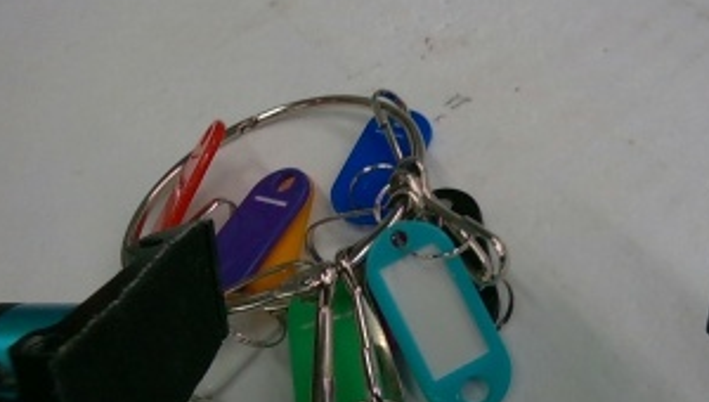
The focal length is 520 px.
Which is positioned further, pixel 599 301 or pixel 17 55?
pixel 17 55

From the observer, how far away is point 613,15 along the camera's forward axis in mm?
187

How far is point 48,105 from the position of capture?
207 millimetres

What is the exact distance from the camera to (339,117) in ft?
0.585

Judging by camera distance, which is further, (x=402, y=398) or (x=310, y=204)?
(x=310, y=204)

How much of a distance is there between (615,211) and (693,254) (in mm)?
23

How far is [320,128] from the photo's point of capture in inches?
6.94

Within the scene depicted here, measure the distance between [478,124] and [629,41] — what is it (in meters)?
0.068

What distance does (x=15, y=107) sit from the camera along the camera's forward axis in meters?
0.210

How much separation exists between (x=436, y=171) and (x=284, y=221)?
4.8 cm

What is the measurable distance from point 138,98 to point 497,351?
0.525 ft

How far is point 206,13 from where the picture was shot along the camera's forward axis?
8.97 inches

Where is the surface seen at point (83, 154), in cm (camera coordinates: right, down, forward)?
(-9.2, -1.6, 18.8)

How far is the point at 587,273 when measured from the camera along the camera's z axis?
129mm

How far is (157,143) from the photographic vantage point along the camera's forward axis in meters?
0.186

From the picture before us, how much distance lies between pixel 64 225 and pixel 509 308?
137 mm

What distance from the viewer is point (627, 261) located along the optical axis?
12.9cm

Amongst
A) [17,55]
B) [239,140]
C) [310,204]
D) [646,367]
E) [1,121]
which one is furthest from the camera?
[17,55]

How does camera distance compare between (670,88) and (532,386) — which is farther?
(670,88)

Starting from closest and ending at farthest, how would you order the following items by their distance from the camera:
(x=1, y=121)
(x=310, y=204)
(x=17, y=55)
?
(x=310, y=204)
(x=1, y=121)
(x=17, y=55)

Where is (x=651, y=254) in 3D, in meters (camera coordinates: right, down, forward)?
(0.079, 0.014, 0.129)

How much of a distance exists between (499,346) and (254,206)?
0.257ft

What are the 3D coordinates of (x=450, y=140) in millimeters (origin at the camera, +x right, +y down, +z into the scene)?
(31, -19, 164)
